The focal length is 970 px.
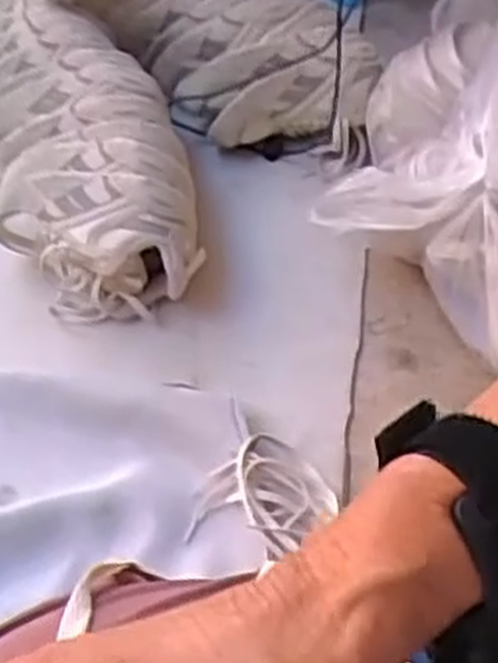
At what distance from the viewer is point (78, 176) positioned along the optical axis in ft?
3.264

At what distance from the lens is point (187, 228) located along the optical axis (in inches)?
38.22

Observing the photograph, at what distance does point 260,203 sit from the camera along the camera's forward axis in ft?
3.718

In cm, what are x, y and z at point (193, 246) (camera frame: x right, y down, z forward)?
(-5.4, -8.5, 97.4)

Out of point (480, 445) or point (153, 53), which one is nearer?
point (480, 445)

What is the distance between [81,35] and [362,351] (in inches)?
20.48

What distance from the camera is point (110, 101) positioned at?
104.2cm

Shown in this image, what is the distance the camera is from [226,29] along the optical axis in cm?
120.5

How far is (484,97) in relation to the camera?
89.3 cm

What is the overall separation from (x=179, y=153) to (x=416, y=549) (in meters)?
0.844

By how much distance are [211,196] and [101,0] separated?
312 mm

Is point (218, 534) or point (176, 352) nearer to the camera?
point (218, 534)

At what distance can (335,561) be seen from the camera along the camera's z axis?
0.771ft

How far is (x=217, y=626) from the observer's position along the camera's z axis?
22.8 centimetres

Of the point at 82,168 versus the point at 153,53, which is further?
the point at 153,53

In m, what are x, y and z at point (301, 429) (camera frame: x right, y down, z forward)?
(0.049, 0.091, 0.907)

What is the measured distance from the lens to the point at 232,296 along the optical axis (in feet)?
3.365

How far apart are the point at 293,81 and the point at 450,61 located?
7.24 inches

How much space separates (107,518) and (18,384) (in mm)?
176

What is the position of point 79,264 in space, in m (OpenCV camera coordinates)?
(-0.166, -0.066, 0.980)

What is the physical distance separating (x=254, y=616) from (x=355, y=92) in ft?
3.333

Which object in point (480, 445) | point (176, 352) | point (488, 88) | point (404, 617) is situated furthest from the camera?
point (176, 352)

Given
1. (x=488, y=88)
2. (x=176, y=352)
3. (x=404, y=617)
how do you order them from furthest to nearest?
(x=176, y=352) > (x=488, y=88) > (x=404, y=617)
